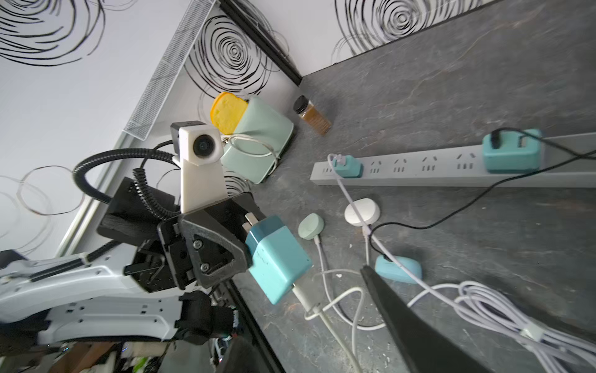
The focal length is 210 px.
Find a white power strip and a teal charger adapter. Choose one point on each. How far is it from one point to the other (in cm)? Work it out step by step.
White power strip: pixel (454, 166), depth ≈ 30.1 cm
Teal charger adapter: pixel (512, 153), depth ≈ 22.6 cm
Difference in the image plane ≈ 0.9 cm
Depth difference = 30.1 - 22.6 = 7.5 cm
Distance = √(difference in the image plane² + depth difference²) = √(0.9² + 7.5²) = 7.6 cm
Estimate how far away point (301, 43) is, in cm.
72.9
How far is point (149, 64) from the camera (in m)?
0.59
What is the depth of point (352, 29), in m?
0.61
